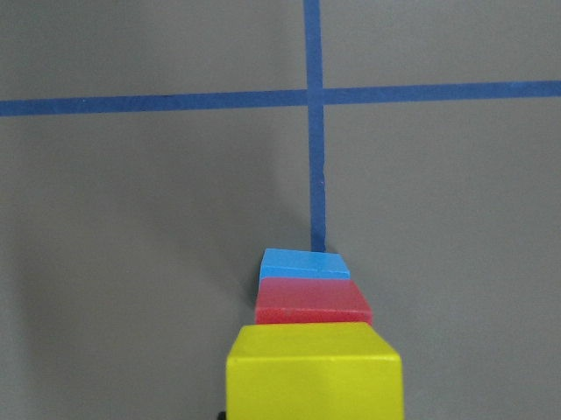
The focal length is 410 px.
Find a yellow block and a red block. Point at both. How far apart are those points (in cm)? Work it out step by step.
Yellow block: pixel (328, 371), depth ~ 12.3 cm
Red block: pixel (287, 301), depth ~ 17.9 cm
Offset across the image ~ 1.4 cm
Depth offset = 17.9 - 12.3 = 5.6 cm
Distance = sqrt(offset across the image**2 + depth offset**2) = sqrt(1.4**2 + 5.6**2) = 5.8 cm
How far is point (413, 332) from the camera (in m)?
0.272
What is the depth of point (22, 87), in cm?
25.7
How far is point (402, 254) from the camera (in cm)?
26.6
